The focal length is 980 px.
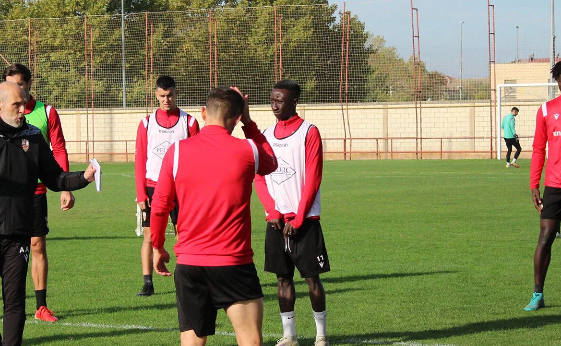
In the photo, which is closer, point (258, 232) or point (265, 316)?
point (265, 316)

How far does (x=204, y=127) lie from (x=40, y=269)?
4.14 m

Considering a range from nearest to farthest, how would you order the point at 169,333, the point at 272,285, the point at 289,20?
the point at 169,333 → the point at 272,285 → the point at 289,20

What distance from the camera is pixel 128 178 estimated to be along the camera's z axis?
104 feet

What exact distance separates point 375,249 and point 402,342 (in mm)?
5874

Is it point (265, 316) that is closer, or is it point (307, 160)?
point (307, 160)

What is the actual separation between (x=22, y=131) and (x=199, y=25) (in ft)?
132

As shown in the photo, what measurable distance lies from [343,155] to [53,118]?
36881 millimetres

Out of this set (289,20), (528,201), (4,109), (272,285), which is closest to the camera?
(4,109)

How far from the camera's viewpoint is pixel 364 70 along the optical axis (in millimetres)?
45162

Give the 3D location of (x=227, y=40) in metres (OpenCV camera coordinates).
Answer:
(-2.48, -6.15, 45.82)

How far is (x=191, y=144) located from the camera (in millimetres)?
5025

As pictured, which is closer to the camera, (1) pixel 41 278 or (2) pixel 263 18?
(1) pixel 41 278

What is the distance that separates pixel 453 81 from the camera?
145 ft

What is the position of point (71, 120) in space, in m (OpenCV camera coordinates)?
(-10.37, -2.64, 48.37)

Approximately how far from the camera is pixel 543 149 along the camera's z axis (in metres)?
9.20

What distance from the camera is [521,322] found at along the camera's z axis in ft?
27.7

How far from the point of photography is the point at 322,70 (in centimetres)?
4523

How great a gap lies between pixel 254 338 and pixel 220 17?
4184 cm

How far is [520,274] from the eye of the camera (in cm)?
1110

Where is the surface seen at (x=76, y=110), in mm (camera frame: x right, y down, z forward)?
(-10056, -3117, 48133)

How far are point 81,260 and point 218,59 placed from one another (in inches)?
1333

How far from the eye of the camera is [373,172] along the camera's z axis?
108ft
